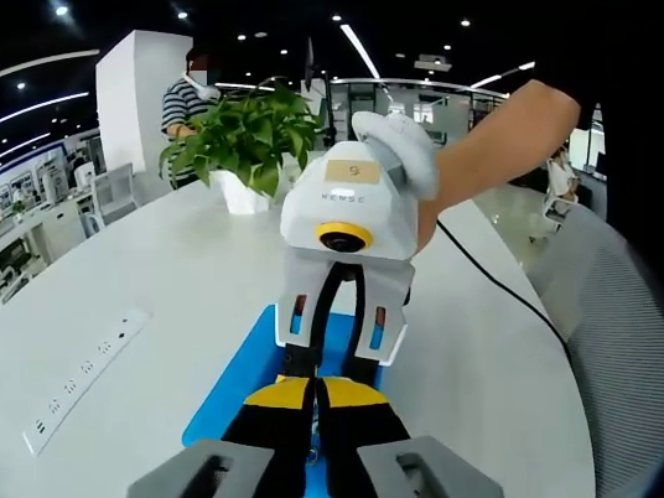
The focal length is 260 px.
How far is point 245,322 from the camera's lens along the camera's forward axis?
306mm

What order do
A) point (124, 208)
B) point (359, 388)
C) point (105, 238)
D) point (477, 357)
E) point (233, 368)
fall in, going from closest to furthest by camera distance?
point (359, 388)
point (233, 368)
point (477, 357)
point (105, 238)
point (124, 208)

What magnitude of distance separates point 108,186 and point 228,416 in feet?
8.173

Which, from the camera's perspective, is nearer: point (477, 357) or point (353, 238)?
point (353, 238)

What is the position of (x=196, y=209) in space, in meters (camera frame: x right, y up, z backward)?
(-0.417, 0.125, -0.727)

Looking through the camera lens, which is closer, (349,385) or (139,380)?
(349,385)

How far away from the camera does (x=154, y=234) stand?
1.884ft

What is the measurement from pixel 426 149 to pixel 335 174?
4.9cm

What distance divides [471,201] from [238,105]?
0.707 meters

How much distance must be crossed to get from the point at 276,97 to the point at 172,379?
612 mm

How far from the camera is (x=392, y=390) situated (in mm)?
219

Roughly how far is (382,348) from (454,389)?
0.436ft

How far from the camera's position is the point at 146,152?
225.3 centimetres

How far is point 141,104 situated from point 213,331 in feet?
10.326

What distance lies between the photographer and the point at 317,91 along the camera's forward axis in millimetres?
1783

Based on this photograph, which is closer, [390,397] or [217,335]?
[390,397]

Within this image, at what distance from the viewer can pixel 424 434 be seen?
17.3 cm

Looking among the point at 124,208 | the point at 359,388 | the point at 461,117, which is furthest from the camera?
the point at 461,117

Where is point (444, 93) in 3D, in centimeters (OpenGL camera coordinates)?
(268.8, 365.1, -495.7)

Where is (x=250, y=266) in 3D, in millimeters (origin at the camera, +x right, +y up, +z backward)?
(-136, -30, -425)

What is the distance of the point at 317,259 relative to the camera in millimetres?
172

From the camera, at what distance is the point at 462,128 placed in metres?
5.130

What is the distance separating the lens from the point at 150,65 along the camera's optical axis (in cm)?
193.5
